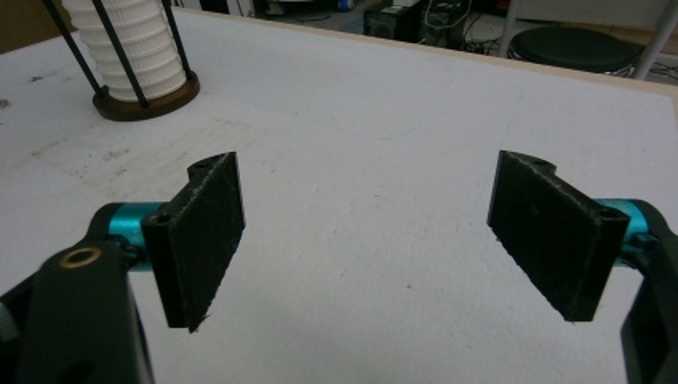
Which is farther away in this picture, the point at (419, 351) or the point at (191, 117)? Answer: point at (191, 117)
Quick one: the point at (363, 172) or the point at (338, 277), which is farther out from the camera? Answer: point at (363, 172)
Let me know the depth of the point at (27, 167). (in cm) No need to be exact. Answer: 29
